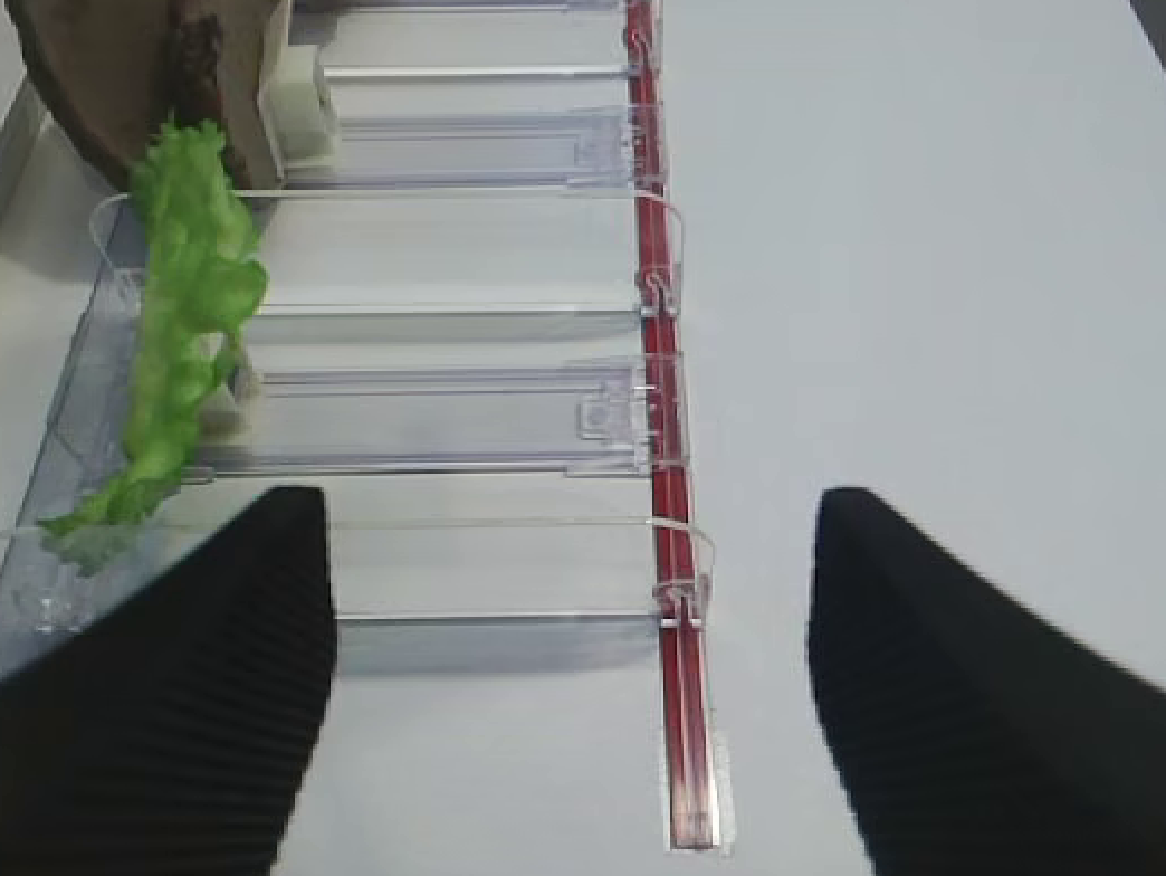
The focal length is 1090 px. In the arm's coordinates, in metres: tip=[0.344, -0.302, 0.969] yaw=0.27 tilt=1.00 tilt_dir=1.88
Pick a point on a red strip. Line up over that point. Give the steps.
Red strip: at (680, 642)
Going straight down, the gripper lands at: (615, 841)
Error right in the picture ≈ 0.018 m
Error up in the picture ≈ 0.048 m
Picture right, in the arm's axes = (cos(yaw), sin(yaw)) = (cos(0.27), sin(0.27)) = (0.964, 0.267)
Picture up, in the arm's axes = (-sin(yaw), cos(yaw)) = (-0.267, 0.964)
Move = error right * picture right + error up * picture up = 0.018 * (0.964, 0.267) + 0.048 * (-0.267, 0.964) = (0.005, 0.051) m
Target = tip + move = (0.344, -0.302) + (0.005, 0.051) = (0.349, -0.251) m
Distance to move = sqrt(0.005^2 + 0.051^2) = 0.051 m
Lined up before moving (within 0.02 m)? 0.051 >= 0.02, so no
